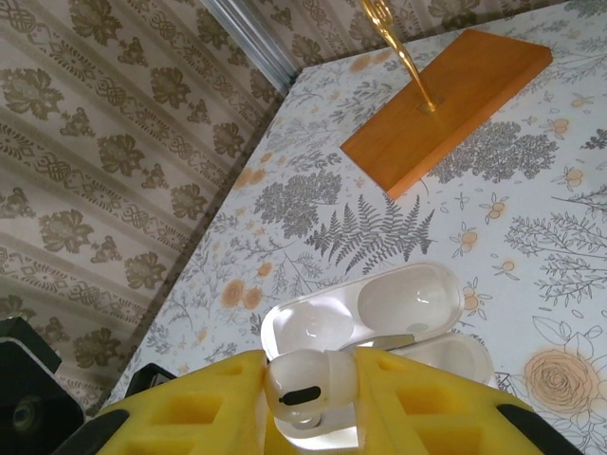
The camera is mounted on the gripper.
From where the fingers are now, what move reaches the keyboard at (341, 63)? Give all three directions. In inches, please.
keyboard not visible
